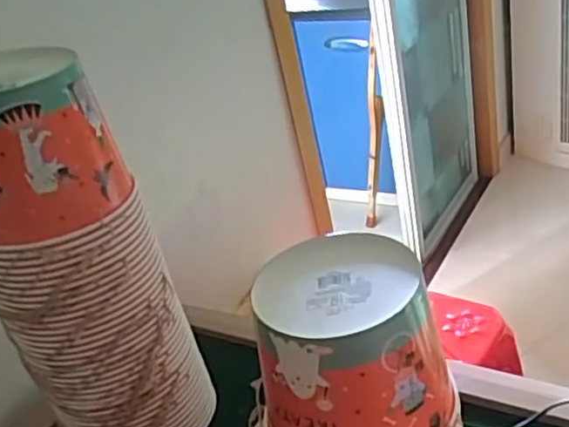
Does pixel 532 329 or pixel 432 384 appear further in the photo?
pixel 532 329

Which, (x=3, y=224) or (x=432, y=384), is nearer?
(x=432, y=384)

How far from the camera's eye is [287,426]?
20.56 inches

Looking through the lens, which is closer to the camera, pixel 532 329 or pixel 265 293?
pixel 265 293

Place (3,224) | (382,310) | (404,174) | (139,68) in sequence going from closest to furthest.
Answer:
(382,310)
(3,224)
(139,68)
(404,174)

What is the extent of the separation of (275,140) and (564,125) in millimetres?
1686

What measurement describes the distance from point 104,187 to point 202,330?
35.6cm

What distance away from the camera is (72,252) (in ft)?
2.10

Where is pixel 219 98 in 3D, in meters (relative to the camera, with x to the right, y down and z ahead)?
(-0.117, -0.211, 1.295)

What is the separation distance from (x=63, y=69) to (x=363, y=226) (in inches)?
82.17

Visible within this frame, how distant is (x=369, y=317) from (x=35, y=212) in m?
0.32

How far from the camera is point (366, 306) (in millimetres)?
491

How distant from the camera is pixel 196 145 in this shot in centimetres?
123.4

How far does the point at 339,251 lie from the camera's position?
55.5cm

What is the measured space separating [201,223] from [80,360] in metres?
0.58

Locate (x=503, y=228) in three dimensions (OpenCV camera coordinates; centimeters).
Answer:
(74.9, 5.2, 224.8)

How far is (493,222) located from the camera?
2287mm

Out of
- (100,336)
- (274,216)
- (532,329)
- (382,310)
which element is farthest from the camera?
(532,329)

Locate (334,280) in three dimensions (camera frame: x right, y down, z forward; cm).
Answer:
(4.0, 5.2, 53.0)

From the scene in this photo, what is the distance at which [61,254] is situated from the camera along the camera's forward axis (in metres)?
0.64

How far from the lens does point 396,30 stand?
2003 mm

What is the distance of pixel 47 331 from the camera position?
68.2 cm

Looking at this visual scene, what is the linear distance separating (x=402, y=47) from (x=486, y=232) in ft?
2.26
